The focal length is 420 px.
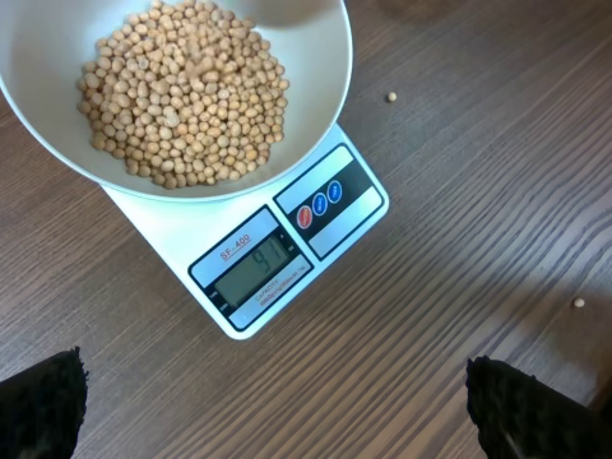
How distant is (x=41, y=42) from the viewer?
0.200 m

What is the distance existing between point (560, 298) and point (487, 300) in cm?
7.1

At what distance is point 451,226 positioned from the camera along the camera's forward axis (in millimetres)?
335

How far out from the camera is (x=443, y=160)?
34.0cm

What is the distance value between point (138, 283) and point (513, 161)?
0.315 m

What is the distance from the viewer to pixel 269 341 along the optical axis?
0.286 metres

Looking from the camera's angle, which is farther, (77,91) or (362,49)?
(362,49)

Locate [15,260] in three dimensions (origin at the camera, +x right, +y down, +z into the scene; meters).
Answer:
(-0.182, 0.020, 0.249)

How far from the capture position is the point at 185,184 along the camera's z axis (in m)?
0.239

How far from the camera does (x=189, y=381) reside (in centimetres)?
26.8

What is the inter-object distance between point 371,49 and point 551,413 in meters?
0.317

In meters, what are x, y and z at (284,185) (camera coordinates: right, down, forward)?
(-0.015, -0.030, 0.279)

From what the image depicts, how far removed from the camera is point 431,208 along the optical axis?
33.2 centimetres

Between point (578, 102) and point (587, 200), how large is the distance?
0.299 ft

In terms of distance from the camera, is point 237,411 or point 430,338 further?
point 430,338

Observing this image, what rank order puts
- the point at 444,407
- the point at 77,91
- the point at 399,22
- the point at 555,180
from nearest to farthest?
the point at 77,91 < the point at 444,407 < the point at 399,22 < the point at 555,180

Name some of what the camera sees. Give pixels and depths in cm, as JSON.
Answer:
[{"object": "table", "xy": [541, 152], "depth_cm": 36.8}, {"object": "white bowl", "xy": [18, 64], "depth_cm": 17.9}, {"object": "beans", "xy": [184, 94], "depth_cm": 24.3}, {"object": "scale", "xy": [259, 270], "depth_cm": 27.2}]

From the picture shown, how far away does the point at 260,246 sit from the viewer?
0.894 feet
